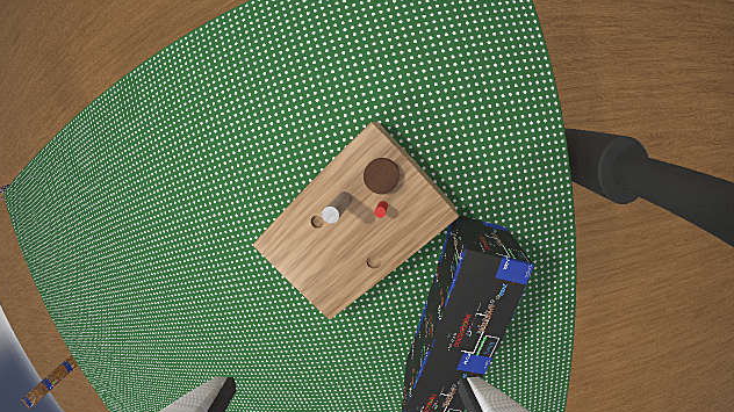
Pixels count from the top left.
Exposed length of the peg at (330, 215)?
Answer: 7 cm
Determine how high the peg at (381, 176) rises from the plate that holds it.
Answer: 1 cm
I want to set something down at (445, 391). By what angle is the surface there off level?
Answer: 0°
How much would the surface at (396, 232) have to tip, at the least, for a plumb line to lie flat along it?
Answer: 90°
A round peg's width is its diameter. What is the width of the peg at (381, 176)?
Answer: 4 cm
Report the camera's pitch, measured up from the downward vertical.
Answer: 17°
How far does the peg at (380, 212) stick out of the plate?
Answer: 3 cm
